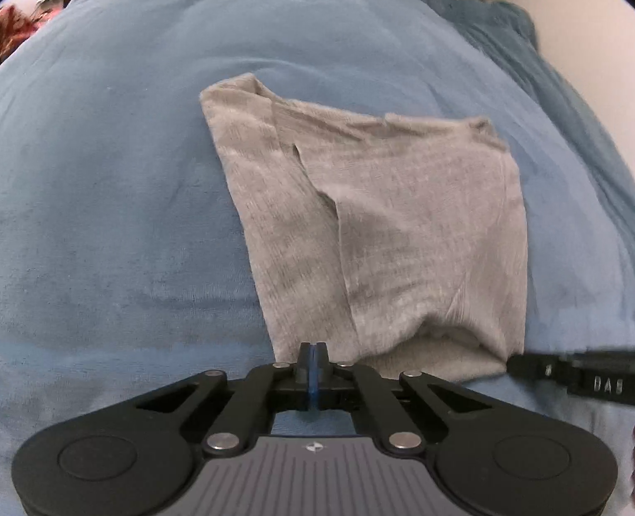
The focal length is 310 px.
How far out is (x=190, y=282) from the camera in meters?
0.173

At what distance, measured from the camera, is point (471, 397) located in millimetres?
74

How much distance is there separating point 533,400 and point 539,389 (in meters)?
0.011

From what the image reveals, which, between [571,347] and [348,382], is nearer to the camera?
[348,382]

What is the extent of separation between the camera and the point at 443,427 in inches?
2.42

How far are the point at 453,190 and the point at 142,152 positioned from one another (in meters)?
0.240

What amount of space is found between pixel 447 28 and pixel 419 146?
0.422m

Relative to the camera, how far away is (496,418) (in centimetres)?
5.9

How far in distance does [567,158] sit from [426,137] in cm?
29.5

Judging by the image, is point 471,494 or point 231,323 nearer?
point 471,494

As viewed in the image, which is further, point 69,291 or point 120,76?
point 120,76

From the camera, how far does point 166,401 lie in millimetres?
73

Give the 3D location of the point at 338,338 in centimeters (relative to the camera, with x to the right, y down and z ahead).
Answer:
(1.1, 4.4, 16.6)

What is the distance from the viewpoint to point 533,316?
0.212 metres

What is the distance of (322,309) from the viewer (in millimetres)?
172

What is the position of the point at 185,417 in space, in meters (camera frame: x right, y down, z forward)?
(-0.032, 0.038, 0.063)

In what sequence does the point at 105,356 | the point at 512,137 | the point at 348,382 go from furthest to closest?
the point at 512,137
the point at 105,356
the point at 348,382

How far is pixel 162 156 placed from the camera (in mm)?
199

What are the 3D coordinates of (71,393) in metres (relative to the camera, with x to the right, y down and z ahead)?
(-0.152, 0.082, 0.132)

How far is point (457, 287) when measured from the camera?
18.5cm

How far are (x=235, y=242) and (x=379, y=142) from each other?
13.5 cm

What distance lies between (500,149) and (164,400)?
0.342 metres

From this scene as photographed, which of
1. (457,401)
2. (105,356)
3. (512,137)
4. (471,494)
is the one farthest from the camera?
(512,137)
